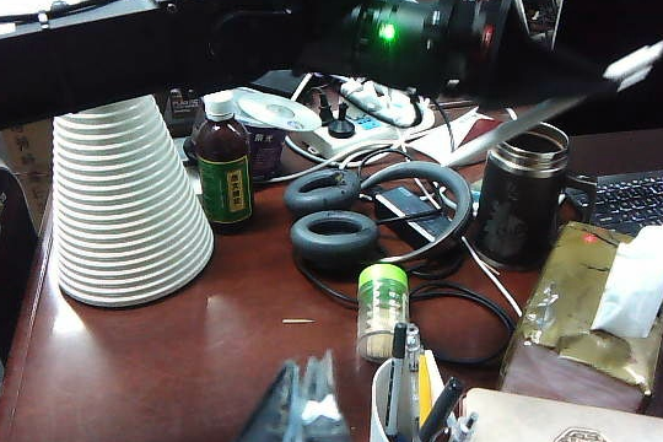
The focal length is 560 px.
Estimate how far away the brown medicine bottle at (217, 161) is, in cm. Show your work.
Actual span ~ 5.6 cm
Edges: (197, 163), (248, 159)
Apparent span = sqrt((248 - 197)**2 + (163 - 159)**2) = 51 px
Depth = focal length * actual span / apparent span = 560 * 5.6 / 51 = 61.5 cm
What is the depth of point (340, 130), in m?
0.826
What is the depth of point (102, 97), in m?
0.310
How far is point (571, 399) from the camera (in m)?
0.445
